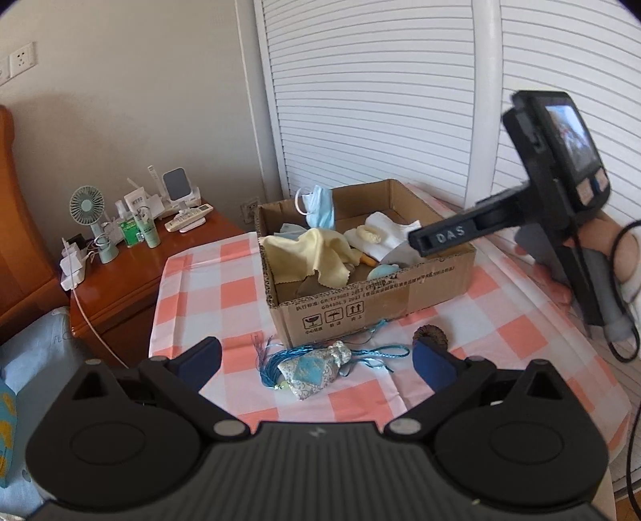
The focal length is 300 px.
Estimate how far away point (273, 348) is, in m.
0.353
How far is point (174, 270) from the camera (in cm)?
49.8
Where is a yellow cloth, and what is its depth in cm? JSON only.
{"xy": [321, 250], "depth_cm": 36.0}
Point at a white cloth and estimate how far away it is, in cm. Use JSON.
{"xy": [392, 234], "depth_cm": 45.4}
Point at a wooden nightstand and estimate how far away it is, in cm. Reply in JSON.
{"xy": [116, 293], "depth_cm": 55.5}
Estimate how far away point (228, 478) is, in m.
0.043
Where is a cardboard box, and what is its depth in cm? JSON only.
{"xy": [335, 314], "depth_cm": 32.2}
